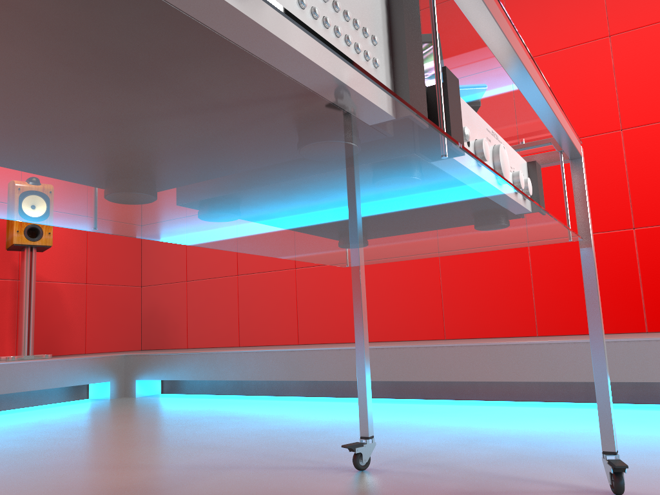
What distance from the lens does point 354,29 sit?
42 cm

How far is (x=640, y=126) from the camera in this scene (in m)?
2.80

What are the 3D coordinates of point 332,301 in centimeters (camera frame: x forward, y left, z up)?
(362, -1, -34)

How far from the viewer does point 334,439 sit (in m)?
1.74

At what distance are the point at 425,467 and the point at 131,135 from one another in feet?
3.78

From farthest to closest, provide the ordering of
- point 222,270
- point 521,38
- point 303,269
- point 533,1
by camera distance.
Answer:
point 222,270 > point 303,269 > point 533,1 > point 521,38

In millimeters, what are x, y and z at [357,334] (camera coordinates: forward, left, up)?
(1388, -66, -210)

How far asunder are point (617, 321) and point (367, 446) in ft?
6.35

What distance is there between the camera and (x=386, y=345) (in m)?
2.72

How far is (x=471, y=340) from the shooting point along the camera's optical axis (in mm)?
2811

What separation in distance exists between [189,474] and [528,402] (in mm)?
1509

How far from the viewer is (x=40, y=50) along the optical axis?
296mm

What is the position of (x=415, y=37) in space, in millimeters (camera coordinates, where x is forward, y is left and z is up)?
(486, -73, 178)

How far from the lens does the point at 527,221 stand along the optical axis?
0.86 m

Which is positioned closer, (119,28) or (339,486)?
(119,28)

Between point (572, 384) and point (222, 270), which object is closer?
point (572, 384)

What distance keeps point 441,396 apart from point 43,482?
1.70 metres

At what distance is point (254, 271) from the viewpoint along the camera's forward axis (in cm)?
398

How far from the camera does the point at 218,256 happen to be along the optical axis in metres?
4.16

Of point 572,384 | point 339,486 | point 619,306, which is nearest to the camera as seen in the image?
point 339,486

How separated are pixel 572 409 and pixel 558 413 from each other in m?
0.11

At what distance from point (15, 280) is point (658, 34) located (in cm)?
396

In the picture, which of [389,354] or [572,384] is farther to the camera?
[389,354]
